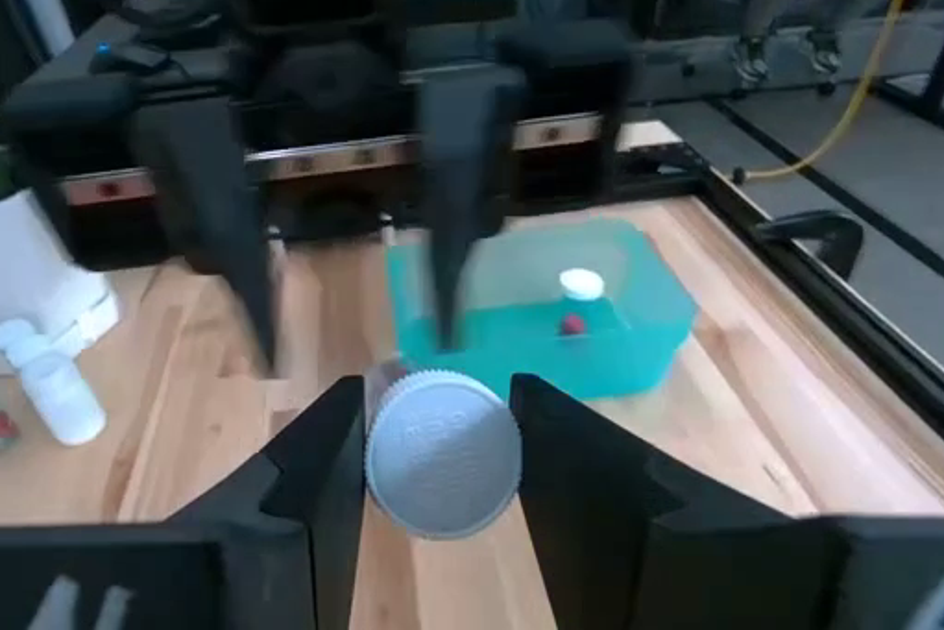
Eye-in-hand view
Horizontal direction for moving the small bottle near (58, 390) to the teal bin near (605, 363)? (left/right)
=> Right.
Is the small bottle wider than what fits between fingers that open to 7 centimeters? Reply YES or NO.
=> NO.
